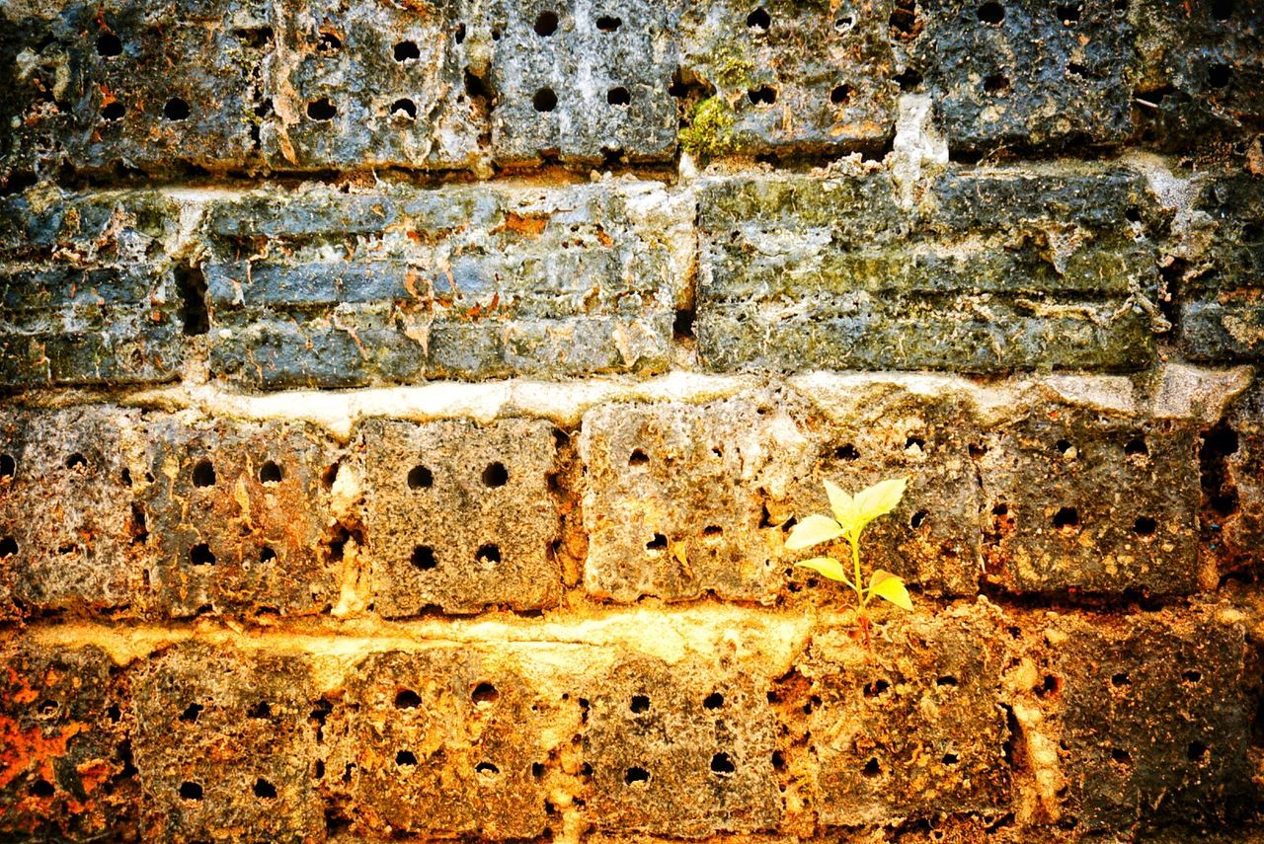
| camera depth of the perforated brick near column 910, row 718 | 0.39 m |
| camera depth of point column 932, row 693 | 0.39 m |
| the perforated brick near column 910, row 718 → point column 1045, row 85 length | 0.27 m |
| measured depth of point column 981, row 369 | 0.39 m |
